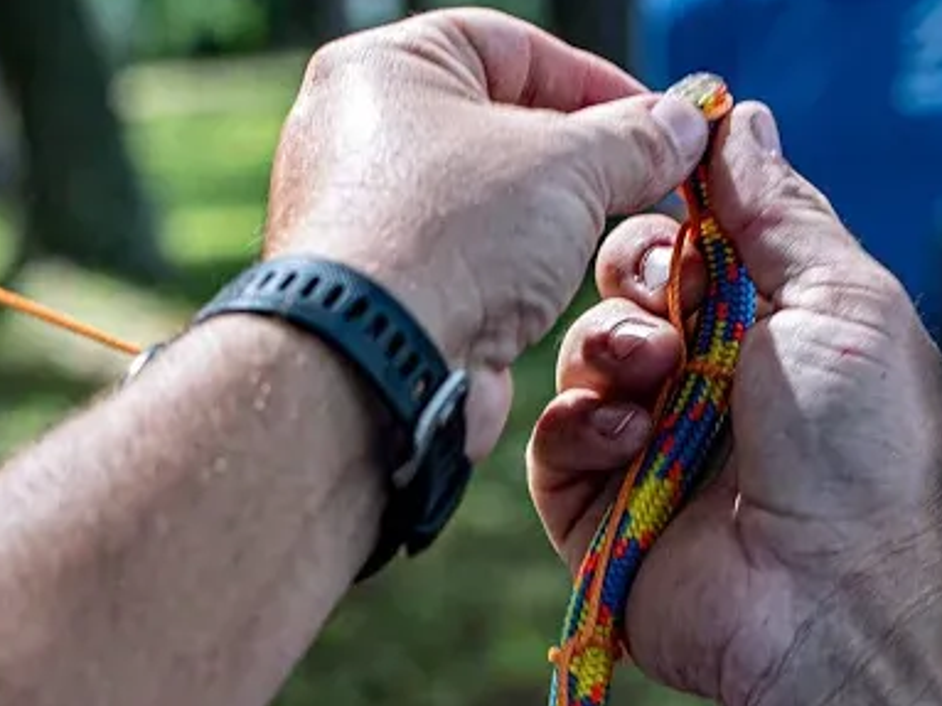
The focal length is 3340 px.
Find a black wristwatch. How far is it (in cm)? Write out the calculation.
Pixel: (389, 380)
Endpoints: (288, 257), (456, 510)
Size in the image = √((456 - 288)² + (510 - 257)²) = 304 px
Real size ≈ 5.7 cm
Depth = focal length × real size / size in the image = 3340 × 5.7 / 304 = 62.6 cm
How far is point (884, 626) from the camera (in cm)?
68.9
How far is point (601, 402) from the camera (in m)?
0.74
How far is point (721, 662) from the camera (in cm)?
70.7
